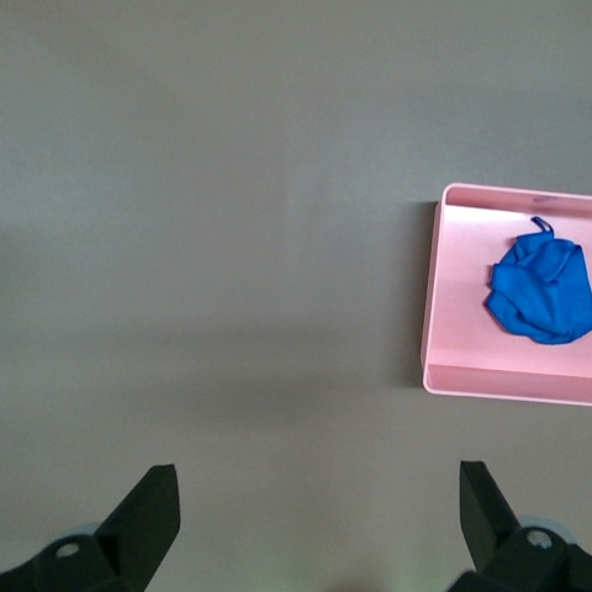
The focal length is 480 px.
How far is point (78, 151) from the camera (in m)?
0.631
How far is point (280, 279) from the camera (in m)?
0.646
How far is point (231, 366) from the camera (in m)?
0.662
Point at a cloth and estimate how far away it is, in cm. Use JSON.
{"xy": [540, 301], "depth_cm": 59.8}
